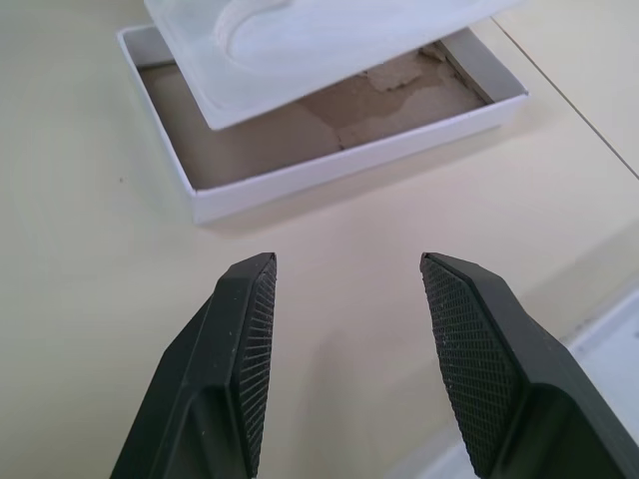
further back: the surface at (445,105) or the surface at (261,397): surface at (445,105)
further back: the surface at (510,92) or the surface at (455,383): surface at (510,92)
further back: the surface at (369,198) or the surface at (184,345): surface at (369,198)
